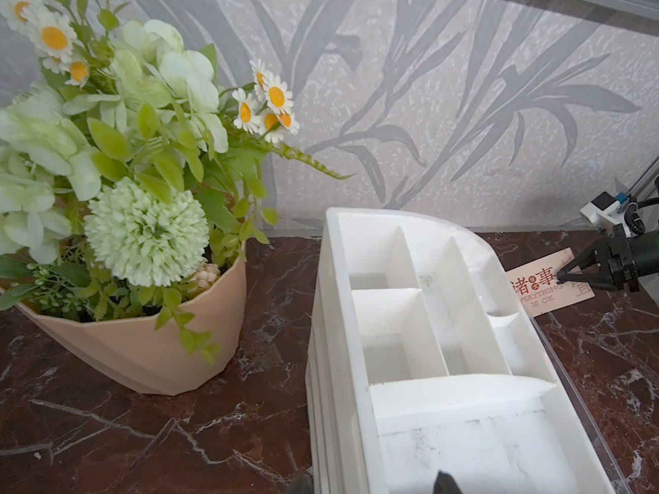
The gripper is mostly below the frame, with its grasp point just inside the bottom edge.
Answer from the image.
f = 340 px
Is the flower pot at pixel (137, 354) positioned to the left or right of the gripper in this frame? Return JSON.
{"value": "left"}
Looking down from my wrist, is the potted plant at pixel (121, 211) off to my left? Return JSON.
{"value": true}
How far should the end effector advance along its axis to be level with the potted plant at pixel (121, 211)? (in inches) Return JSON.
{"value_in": 5.1}
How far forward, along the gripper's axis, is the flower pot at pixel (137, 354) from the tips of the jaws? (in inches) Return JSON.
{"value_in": 7.3}
